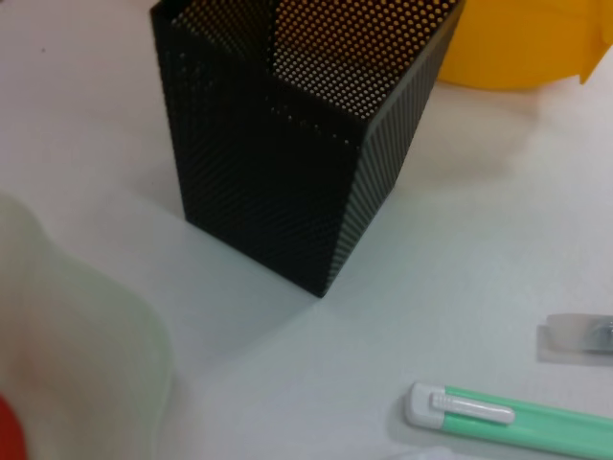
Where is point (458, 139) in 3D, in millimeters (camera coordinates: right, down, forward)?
(81, -48, 300)

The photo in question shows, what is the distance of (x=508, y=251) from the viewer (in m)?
0.27

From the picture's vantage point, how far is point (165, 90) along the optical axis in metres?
0.19

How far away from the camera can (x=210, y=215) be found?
0.24 meters

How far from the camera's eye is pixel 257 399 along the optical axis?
224 millimetres

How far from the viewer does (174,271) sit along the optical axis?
0.815 feet

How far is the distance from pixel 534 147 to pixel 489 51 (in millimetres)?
55

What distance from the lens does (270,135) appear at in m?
0.18

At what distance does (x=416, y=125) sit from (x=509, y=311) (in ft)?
0.30

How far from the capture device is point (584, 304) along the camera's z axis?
0.843ft

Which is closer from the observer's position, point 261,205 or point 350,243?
point 261,205

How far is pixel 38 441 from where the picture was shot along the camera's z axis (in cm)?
20.5

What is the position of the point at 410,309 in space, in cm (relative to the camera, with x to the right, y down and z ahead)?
(4.7, 3.3, 24.9)

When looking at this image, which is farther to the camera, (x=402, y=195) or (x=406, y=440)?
(x=402, y=195)

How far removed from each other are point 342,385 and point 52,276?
0.374 ft

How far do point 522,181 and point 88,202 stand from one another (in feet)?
0.68

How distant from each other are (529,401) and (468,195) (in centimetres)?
9.8

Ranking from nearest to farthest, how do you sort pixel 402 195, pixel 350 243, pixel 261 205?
pixel 261 205 < pixel 350 243 < pixel 402 195

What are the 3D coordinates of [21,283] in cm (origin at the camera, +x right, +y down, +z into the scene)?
(-9.4, 1.7, 20.0)

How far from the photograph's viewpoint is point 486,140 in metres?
0.30

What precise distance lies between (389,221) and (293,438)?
0.349ft

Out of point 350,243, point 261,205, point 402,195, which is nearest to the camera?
point 261,205
